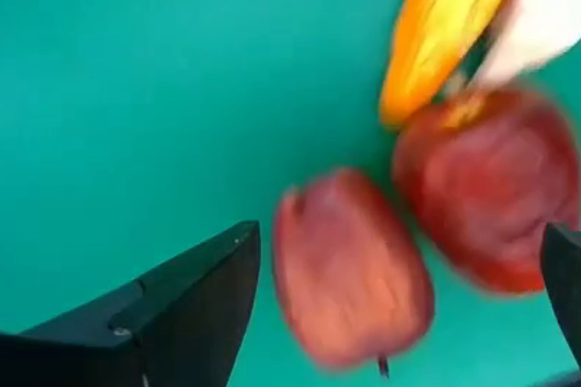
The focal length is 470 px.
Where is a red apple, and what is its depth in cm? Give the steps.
Location: (488, 172)
Opposite edges: (427, 233), (574, 142)
Span in pixels = sqrt((574 - 427)^2 + (233 - 142)^2) = 173 px
Physical span ≈ 8.0 cm
Depth = focal length * physical span / span in pixels = 470 * 8.0 / 173 = 21.7 cm
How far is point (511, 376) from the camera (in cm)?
29.0
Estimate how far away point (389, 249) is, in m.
0.20
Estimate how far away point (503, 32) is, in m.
0.23
